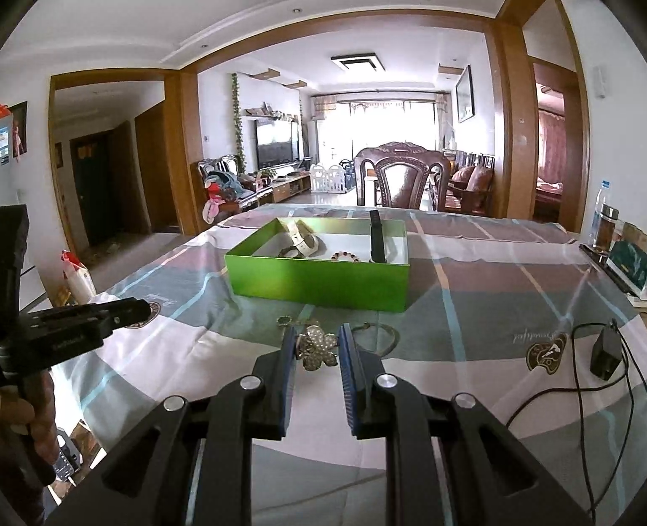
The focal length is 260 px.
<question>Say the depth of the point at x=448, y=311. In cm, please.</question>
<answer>About 34.1 cm.</answer>
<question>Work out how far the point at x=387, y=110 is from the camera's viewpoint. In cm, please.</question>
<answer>About 504.7 cm.</answer>
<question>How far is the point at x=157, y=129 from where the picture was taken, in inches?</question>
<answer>About 113.6 in.</answer>
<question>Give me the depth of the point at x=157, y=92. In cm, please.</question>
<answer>About 260.8 cm.</answer>
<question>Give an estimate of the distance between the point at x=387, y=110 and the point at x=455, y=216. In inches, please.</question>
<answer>About 217.5 in.</answer>
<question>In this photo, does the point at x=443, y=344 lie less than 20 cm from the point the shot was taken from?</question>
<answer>No.</answer>
